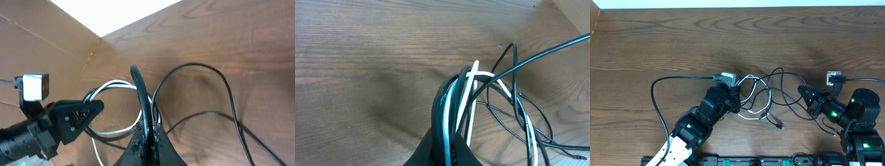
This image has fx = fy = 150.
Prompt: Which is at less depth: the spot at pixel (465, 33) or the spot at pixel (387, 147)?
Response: spot at pixel (387, 147)

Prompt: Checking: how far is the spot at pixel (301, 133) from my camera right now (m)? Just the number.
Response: 0.214

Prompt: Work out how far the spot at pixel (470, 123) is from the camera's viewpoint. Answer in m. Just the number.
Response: 0.304

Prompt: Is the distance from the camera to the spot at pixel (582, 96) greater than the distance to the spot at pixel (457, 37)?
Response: Yep.

